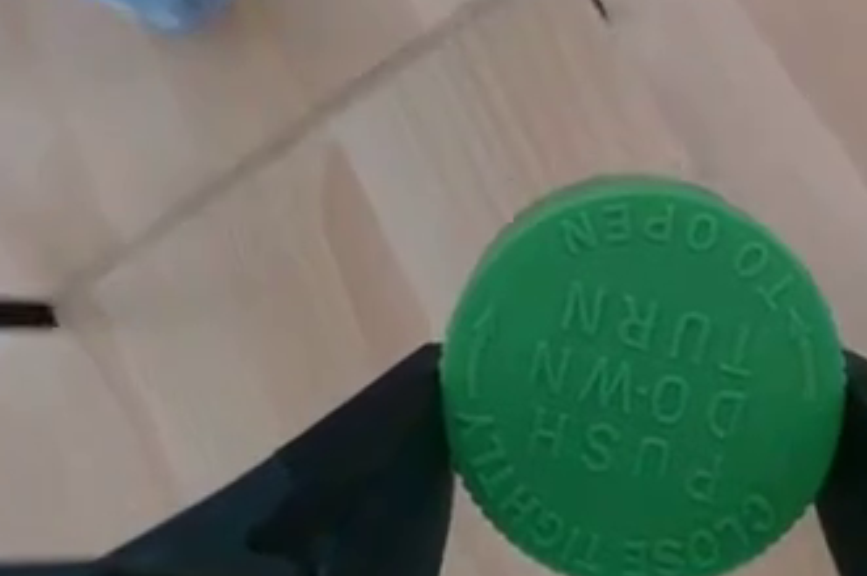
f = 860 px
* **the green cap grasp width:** 1.7 inches.
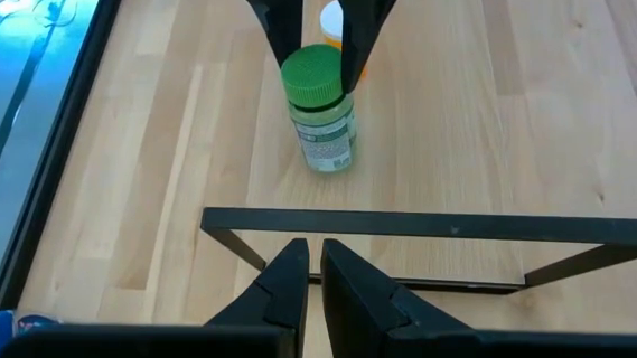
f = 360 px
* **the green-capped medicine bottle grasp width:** 1.7 inches.
